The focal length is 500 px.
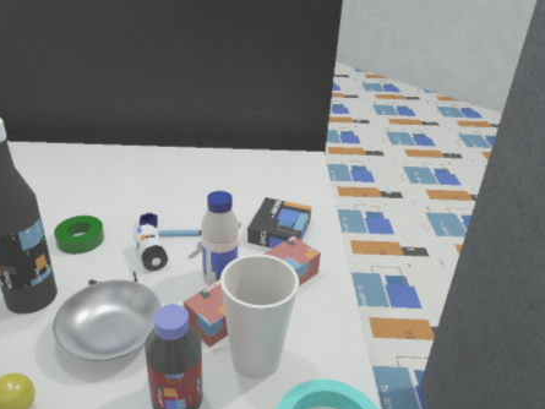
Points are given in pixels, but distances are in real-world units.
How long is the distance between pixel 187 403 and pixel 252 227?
278 millimetres

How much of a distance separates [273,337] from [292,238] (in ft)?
0.661

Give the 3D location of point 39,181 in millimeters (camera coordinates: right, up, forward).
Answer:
(-392, 38, 818)

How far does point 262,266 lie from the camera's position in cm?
51.8

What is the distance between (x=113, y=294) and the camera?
592mm

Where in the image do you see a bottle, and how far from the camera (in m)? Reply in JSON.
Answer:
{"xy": [174, 364], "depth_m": 0.438}

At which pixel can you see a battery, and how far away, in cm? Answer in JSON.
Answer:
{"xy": [150, 247], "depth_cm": 63.9}

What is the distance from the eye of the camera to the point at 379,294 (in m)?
1.635

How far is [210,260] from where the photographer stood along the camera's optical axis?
0.608 metres

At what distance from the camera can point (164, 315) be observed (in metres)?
0.440

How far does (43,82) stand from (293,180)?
514mm

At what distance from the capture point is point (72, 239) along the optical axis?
666 millimetres

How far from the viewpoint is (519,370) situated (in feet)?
2.849

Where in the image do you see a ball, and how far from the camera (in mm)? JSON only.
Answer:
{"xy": [10, 397], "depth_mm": 446}

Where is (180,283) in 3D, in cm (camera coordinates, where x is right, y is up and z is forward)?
(-11.7, -10.0, 63.5)

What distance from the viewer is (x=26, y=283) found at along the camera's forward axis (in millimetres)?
554
